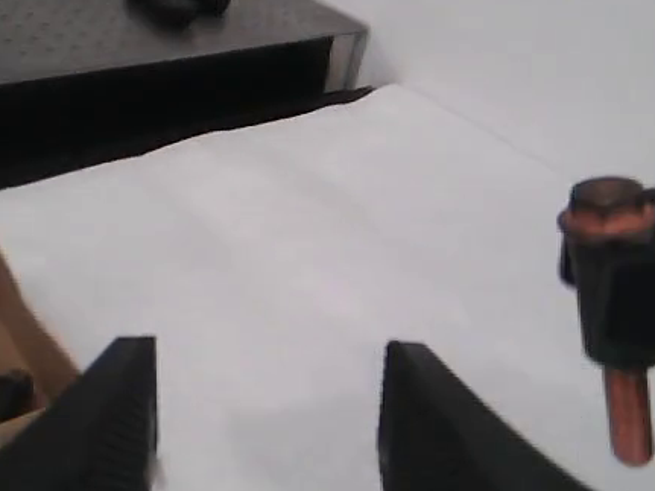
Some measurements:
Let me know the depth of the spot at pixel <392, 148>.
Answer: 701 mm
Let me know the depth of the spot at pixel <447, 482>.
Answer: 88 mm
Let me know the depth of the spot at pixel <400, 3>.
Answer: 764 mm
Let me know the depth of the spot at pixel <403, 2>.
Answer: 760 mm
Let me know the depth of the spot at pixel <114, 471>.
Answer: 89 mm
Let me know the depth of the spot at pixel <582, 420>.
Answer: 484 mm
